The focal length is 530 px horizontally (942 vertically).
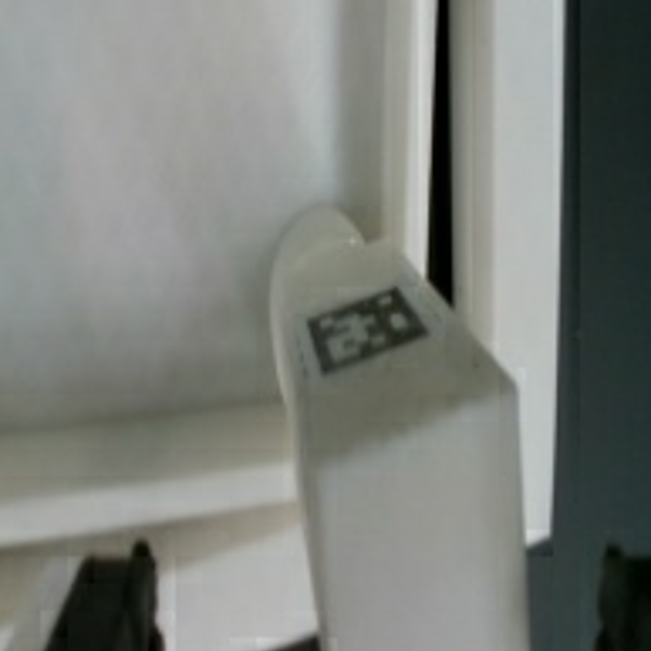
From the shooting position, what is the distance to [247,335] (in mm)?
163

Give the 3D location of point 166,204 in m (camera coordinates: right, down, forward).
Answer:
(-0.045, -0.019, 0.153)

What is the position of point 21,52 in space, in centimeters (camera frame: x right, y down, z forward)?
(-7.8, -4.0, 14.0)

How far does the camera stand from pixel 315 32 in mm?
152

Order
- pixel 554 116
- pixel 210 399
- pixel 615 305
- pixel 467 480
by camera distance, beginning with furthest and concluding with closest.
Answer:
pixel 615 305
pixel 210 399
pixel 554 116
pixel 467 480

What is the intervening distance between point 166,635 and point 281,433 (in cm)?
4.3

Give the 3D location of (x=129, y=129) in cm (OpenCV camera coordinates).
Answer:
(-5.4, -3.0, 14.8)

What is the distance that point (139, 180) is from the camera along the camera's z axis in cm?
15.1

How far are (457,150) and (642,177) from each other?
77 millimetres

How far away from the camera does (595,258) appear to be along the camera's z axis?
0.603 feet

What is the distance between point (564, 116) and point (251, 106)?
102 millimetres

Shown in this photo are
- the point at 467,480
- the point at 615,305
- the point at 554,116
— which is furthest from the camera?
the point at 615,305

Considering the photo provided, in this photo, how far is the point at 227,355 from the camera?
16.3 centimetres

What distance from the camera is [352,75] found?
156 millimetres

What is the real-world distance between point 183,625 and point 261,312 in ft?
0.177

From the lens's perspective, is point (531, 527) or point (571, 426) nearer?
point (531, 527)

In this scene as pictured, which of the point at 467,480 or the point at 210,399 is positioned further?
the point at 210,399

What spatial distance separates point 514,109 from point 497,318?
33 mm

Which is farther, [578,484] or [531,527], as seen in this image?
[578,484]

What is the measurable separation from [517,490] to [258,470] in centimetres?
8.4

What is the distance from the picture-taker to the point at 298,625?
15.5 centimetres

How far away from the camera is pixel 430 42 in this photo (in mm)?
147

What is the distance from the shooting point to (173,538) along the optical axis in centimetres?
14.7
